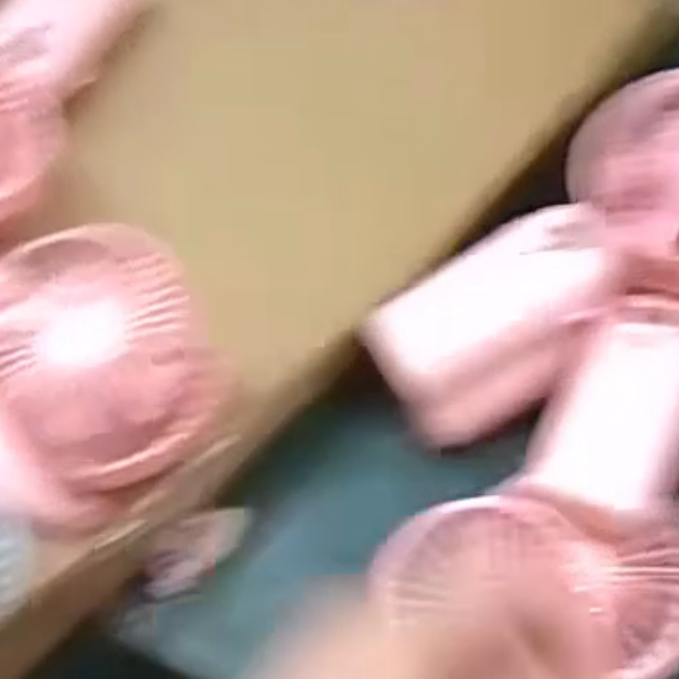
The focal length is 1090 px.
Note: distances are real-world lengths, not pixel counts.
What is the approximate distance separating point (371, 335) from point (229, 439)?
0.070 meters

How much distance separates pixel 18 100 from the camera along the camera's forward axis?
1.721ft

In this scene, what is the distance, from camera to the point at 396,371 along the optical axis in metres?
0.428

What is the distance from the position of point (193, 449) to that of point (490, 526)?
0.393 ft

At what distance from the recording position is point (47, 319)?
43.2 centimetres

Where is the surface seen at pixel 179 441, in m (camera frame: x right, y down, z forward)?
(-0.062, 0.040, 0.427)

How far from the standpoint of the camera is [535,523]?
0.404 meters

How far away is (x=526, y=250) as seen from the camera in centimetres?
42.8

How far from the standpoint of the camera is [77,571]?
408 millimetres

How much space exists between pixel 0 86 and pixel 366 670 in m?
0.359

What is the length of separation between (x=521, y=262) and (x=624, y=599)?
13.5 cm

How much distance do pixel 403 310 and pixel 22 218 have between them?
7.47 inches

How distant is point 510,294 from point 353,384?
0.258 ft

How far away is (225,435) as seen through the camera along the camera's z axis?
0.436 m

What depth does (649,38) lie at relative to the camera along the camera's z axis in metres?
0.497

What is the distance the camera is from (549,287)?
42.3 centimetres

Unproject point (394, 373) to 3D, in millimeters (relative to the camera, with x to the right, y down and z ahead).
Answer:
(22, 14, 428)

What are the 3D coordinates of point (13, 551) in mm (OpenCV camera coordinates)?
(-130, 85, 440)
